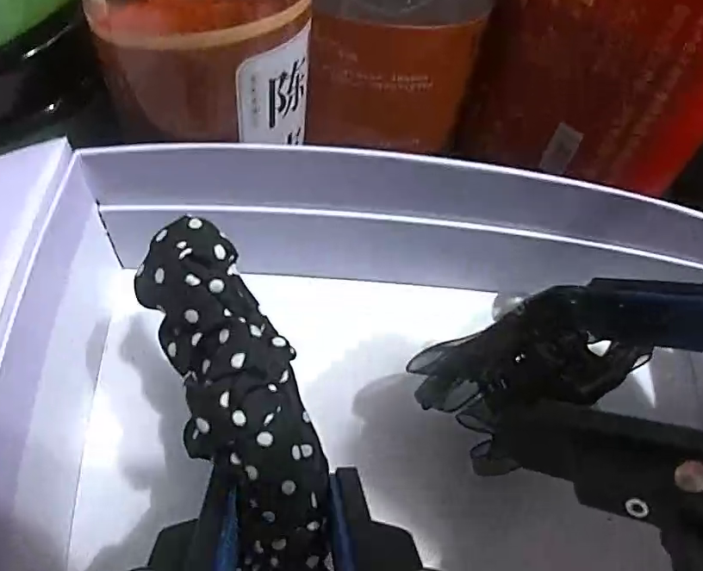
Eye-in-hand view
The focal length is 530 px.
farther item, the open white box near [389, 194] vs point [640, 191]: point [640, 191]
farther item, the clip near [527, 366] vs point [276, 499]: the clip near [527, 366]
farther item, point [255, 559] vs point [310, 43]: point [310, 43]
point [320, 430] depth estimate: 149 mm
depth to point [634, 95]: 144 mm
